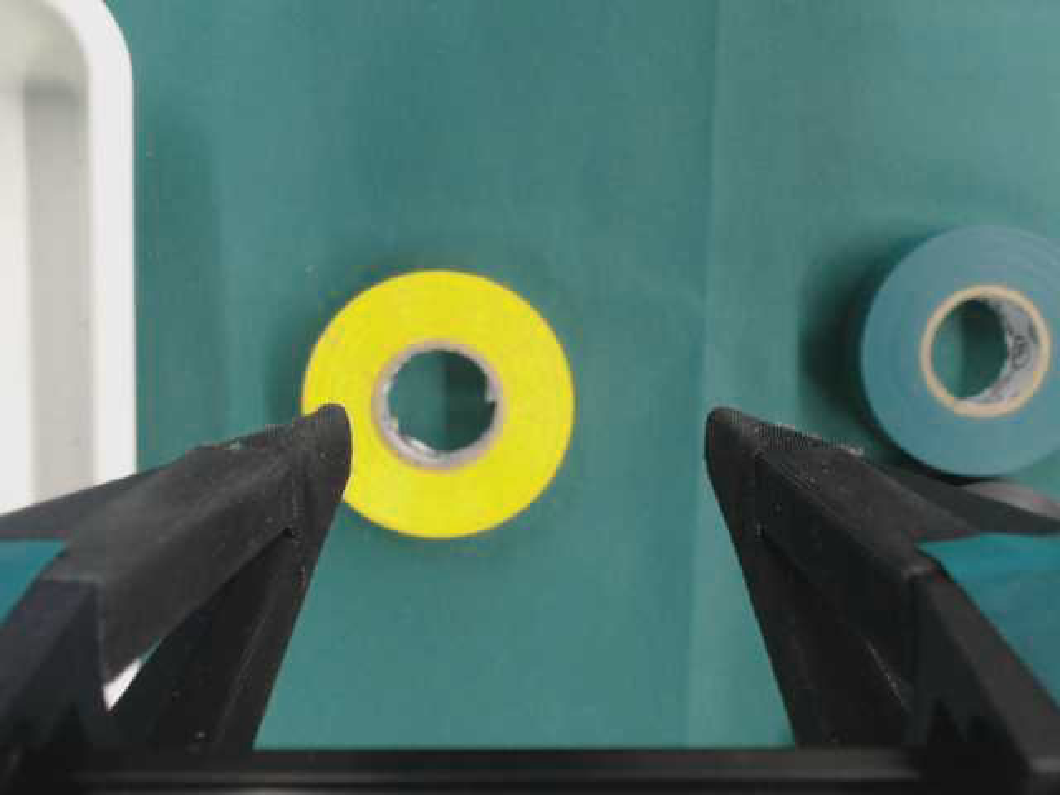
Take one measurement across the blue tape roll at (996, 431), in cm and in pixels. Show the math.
Physical span ≈ 6.9 cm
Edge pixels: (959, 229), (959, 472)
Span in pixels = 472 - 229 = 243 px
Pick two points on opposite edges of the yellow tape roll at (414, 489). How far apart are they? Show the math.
Physical span ≈ 7.5 cm
Edge pixels: (386, 280), (499, 522)
Span in pixels = √((499 - 386)² + (522 - 280)²) = 267 px
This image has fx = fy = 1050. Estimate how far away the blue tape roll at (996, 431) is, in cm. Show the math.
Distance from the camera = focal length · physical span / span in pixels = 1050 · 6.9 / 243 = 29.8 cm
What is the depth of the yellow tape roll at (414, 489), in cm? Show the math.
Distance from the camera = focal length · physical span / span in pixels = 1050 · 7.5 / 267 = 29.5 cm
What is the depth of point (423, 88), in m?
0.30
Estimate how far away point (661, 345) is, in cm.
31.4
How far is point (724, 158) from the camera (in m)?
0.31
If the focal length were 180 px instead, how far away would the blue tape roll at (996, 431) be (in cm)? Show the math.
Distance from the camera = focal length · physical span / span in pixels = 180 · 6.9 / 243 = 5.1 cm
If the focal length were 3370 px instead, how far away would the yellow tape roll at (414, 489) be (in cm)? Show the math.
Distance from the camera = focal length · physical span / span in pixels = 3370 · 7.5 / 267 = 94.7 cm
